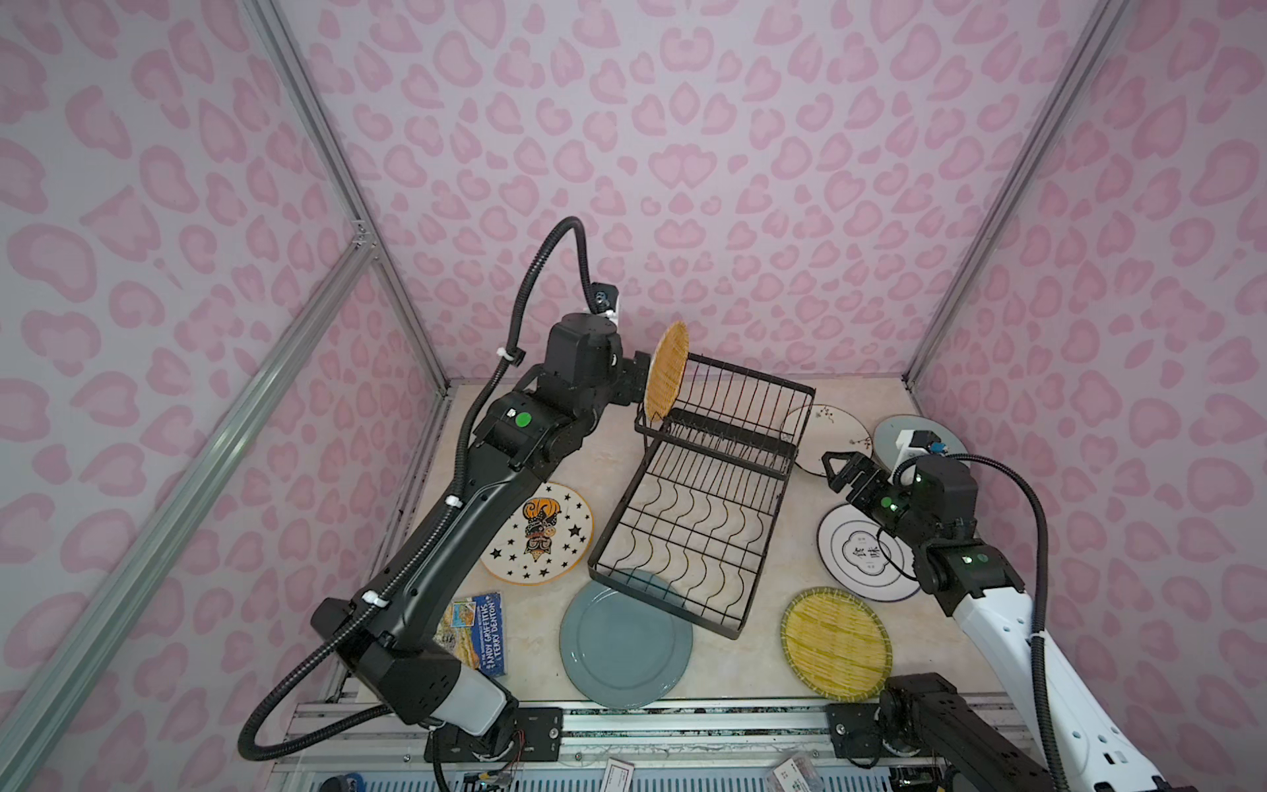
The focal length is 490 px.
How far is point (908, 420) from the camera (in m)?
1.128
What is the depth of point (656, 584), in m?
0.878
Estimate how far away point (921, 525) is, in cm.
61.6
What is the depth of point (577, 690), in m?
0.775
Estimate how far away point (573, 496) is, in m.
0.999
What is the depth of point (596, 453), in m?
1.089
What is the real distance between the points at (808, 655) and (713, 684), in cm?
16.4
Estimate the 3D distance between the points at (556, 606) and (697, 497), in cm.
33.5
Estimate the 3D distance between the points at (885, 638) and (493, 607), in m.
0.661
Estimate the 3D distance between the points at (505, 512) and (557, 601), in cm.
48.9
